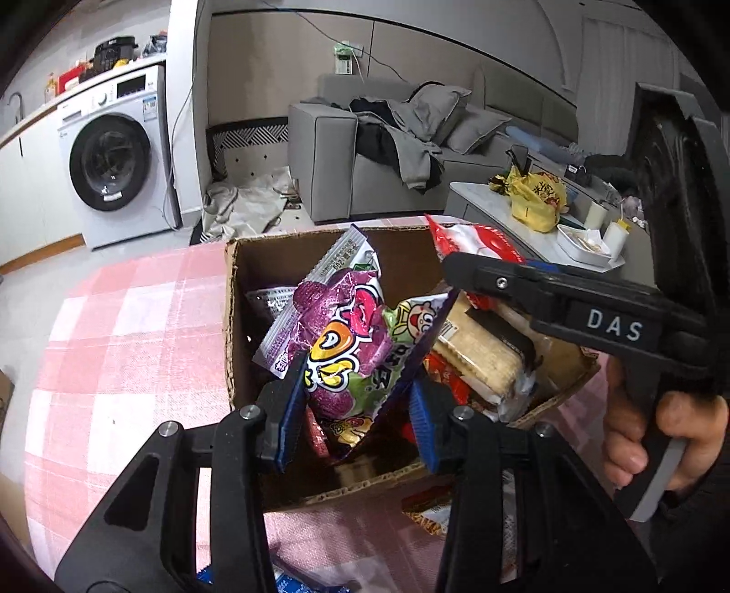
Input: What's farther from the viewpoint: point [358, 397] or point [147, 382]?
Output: point [147, 382]
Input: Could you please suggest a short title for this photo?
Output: Gripper holding a colorful snack packet
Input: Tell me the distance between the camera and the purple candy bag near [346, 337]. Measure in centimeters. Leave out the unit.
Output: 10.0
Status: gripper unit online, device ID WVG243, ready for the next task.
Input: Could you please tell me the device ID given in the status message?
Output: WVG243
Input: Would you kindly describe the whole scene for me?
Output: A black gripper with blue tips holds a purple and green packet over an open cardboard box of packaged goods. The box sits on a pink and white checked cloth. Behind it are a front-loading washing machine, a grey sofa with clothes on it, and a white table with a yellow bag.
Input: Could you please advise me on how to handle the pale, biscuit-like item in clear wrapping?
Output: Hold it lightly and avoid squeezing, as the contents could crumble.
